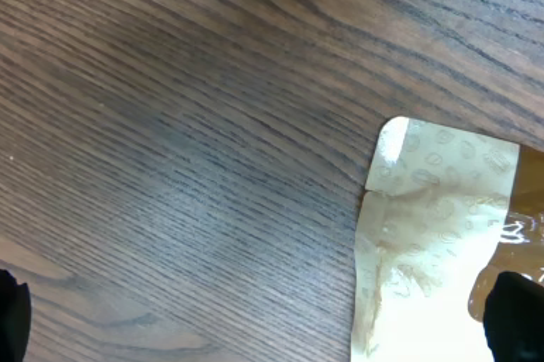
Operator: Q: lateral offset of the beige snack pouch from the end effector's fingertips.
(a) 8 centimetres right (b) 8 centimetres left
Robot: (a)
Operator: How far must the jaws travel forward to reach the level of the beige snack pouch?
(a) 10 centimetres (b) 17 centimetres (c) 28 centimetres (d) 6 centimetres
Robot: (d)
